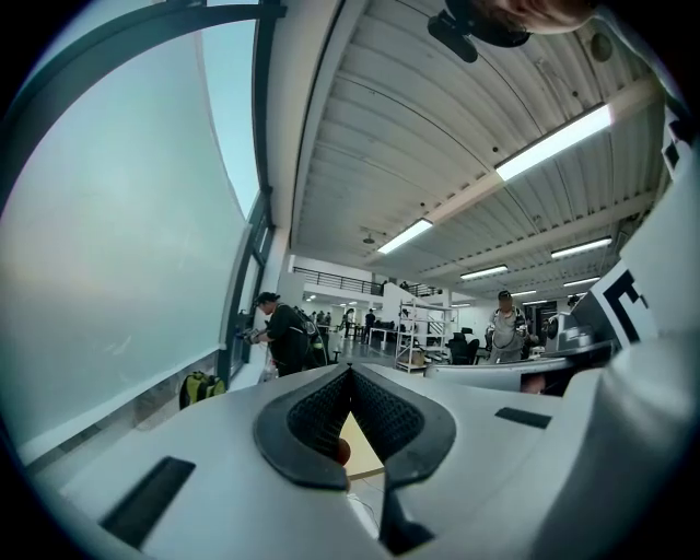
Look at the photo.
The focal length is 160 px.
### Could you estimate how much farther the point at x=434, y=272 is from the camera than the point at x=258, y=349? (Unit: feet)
7.1 feet

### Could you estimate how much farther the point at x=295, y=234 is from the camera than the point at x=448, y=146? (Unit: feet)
6.6 feet

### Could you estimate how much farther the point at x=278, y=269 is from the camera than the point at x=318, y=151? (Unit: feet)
3.2 feet

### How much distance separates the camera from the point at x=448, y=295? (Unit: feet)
15.6 feet

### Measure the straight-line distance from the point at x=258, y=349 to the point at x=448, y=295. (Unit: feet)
17.1 feet

